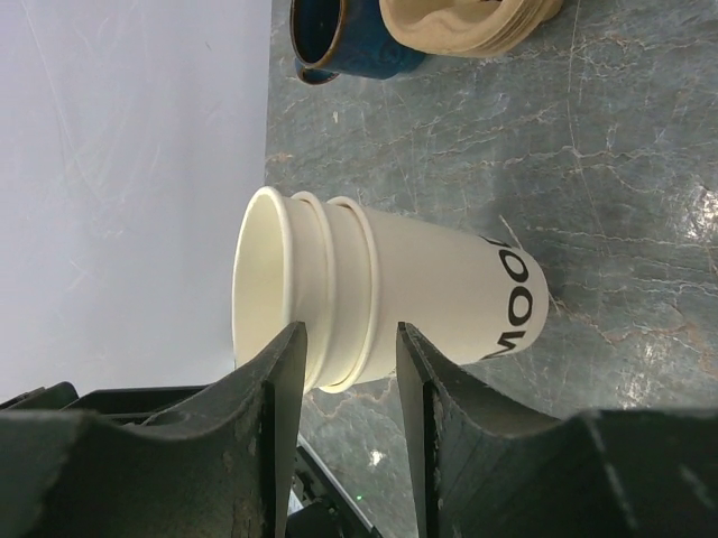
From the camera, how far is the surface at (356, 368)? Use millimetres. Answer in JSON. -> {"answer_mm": 176}
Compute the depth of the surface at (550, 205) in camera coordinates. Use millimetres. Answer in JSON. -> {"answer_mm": 245}
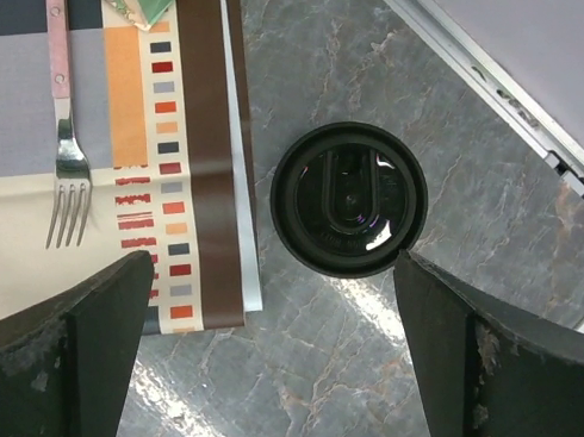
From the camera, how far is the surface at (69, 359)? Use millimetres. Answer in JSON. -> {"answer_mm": 92}
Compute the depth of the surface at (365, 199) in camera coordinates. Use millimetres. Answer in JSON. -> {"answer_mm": 254}
